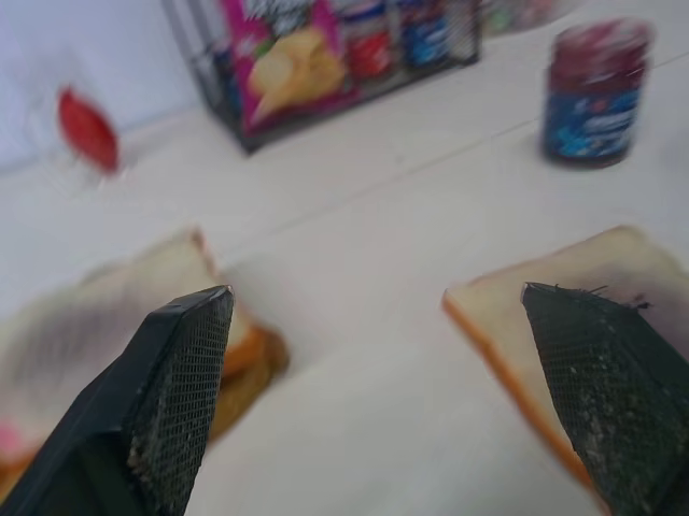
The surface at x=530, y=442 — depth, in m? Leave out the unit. 0.157
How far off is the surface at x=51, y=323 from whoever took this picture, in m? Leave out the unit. 0.205
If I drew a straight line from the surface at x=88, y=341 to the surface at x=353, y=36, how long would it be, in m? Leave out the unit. 0.435
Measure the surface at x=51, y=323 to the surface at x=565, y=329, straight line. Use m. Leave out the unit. 0.220
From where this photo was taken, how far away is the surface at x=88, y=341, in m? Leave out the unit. 0.189
